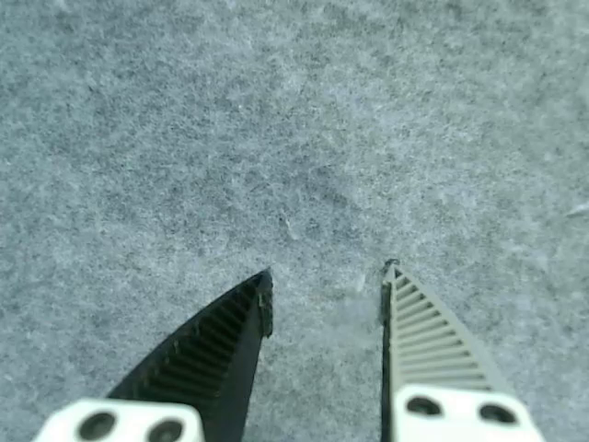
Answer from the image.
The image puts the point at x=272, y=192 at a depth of 14 cm.
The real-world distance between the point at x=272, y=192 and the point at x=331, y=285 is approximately 4 cm.
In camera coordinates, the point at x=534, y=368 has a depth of 14 cm.
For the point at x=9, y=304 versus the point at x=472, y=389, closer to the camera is the point at x=472, y=389.
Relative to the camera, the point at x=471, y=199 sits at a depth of 14 cm.
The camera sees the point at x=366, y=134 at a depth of 13 cm.
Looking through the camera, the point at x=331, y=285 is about 14 cm away.
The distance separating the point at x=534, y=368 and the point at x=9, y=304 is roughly 19 cm.
